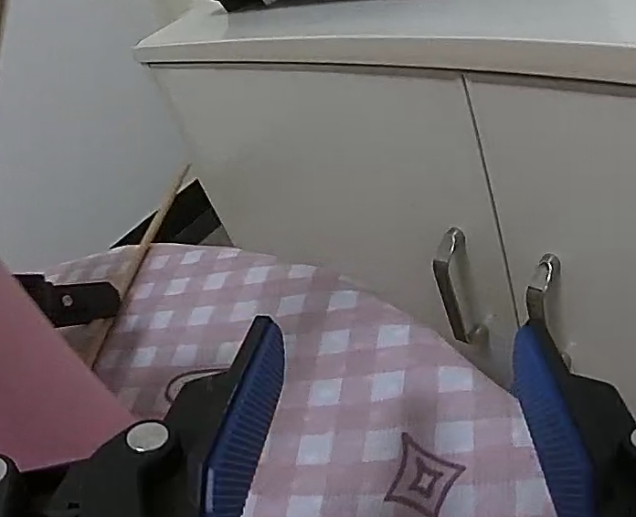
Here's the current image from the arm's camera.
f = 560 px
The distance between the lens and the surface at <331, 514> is 16.3 centimetres.
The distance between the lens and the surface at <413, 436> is 17.4 centimetres.
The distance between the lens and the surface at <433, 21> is 27.4 centimetres.
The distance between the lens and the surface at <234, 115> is 45.7 centimetres.
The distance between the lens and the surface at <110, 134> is 155.6 centimetres.
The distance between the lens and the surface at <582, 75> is 20.8 centimetres.
